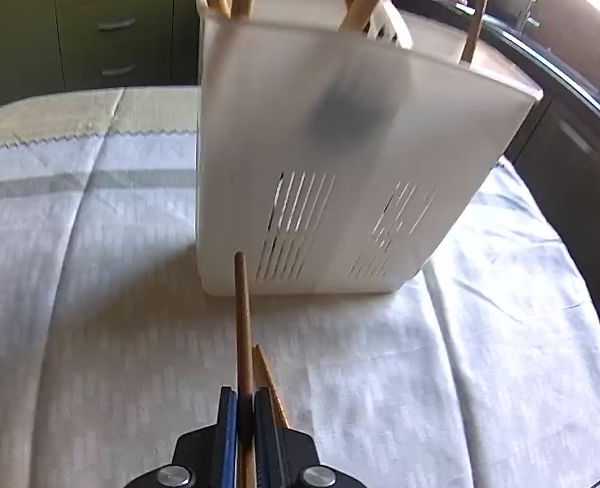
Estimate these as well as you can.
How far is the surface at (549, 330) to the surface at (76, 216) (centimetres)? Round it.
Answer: ~38 centimetres
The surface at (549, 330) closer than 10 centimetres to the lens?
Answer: nope
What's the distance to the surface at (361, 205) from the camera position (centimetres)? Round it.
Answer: ~18 centimetres
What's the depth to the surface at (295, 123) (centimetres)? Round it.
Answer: ~14 centimetres
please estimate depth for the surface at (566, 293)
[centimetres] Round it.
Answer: ~31 centimetres
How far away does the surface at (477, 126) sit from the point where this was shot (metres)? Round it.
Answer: ~0.15 metres
